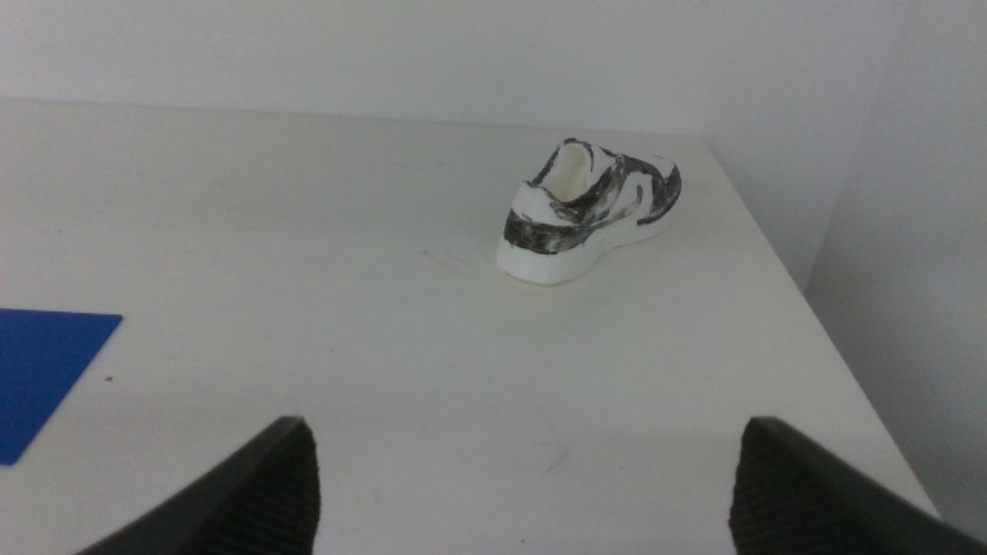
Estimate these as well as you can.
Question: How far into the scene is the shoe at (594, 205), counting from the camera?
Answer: 42.5 cm

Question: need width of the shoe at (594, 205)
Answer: 8.0 cm

